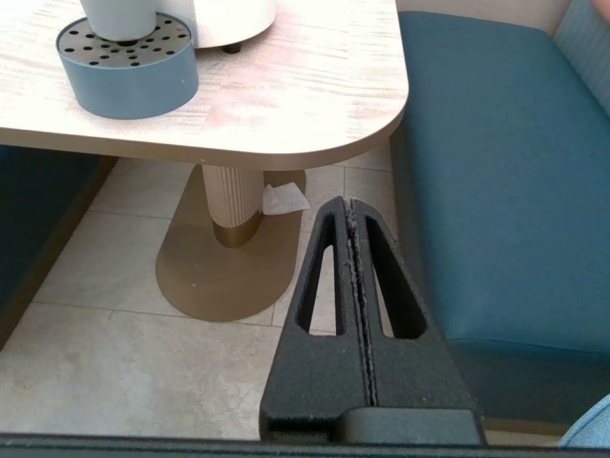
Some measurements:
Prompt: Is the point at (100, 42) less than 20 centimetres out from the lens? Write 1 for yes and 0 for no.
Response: 0

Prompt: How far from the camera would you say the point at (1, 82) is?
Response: Estimated at 40.9 centimetres.

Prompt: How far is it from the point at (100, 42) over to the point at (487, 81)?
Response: Estimated: 94.9 centimetres.

